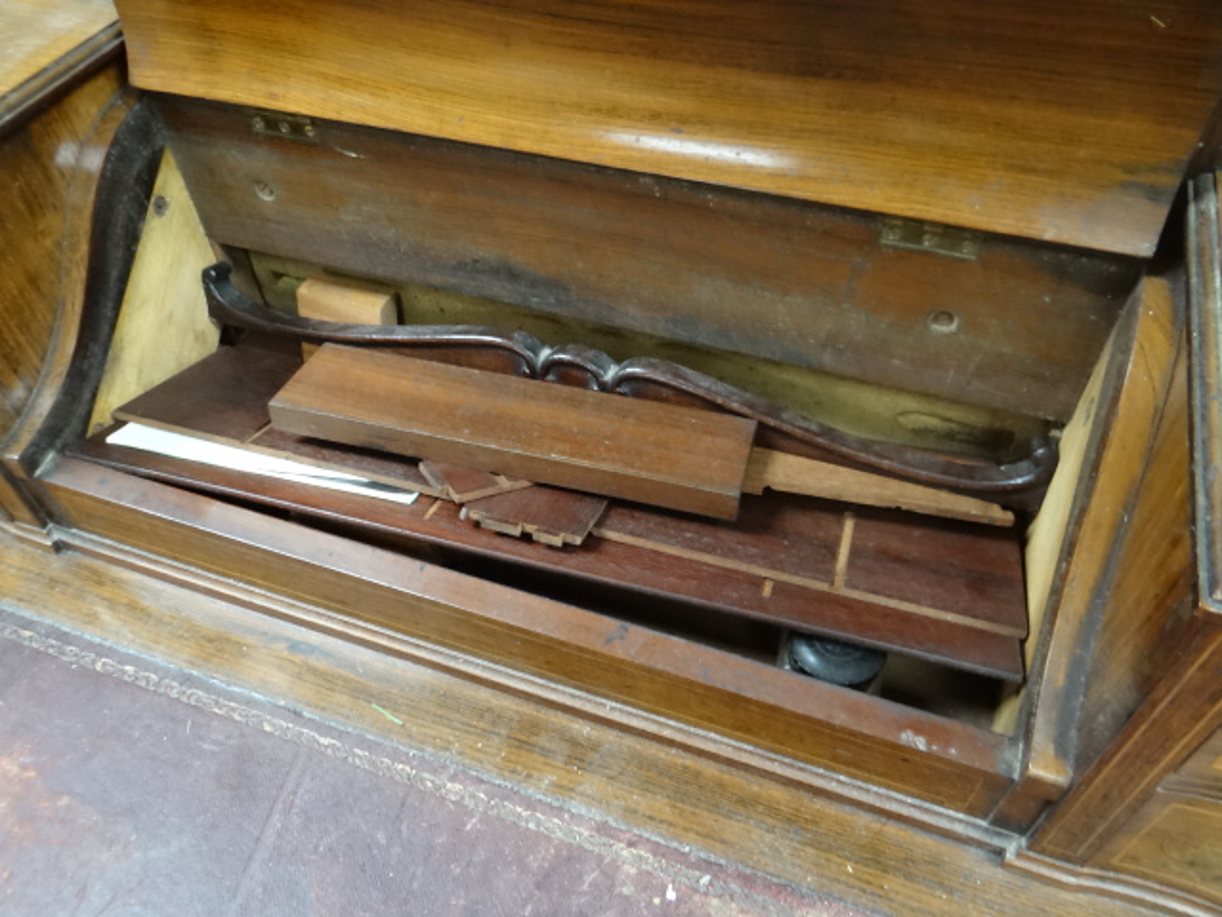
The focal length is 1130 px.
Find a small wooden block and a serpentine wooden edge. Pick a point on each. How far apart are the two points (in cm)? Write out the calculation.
Small wooden block: at (520, 428), depth ≈ 59.0 cm
Serpentine wooden edge: at (632, 384), depth ≈ 60.9 cm
Gap across the image ≈ 6.4 cm
Depth gap = 60.9 − 59.0 = 1.9 cm
Total distance = √(gap across the image² + depth gap²) = √(6.4² + 1.9²) = 6.7 cm
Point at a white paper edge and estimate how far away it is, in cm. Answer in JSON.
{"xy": [249, 463], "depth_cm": 62.7}
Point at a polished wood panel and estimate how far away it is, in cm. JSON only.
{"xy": [548, 642], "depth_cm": 55.3}
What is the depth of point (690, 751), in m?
0.56
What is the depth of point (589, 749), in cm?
56.9
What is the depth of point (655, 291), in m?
0.59
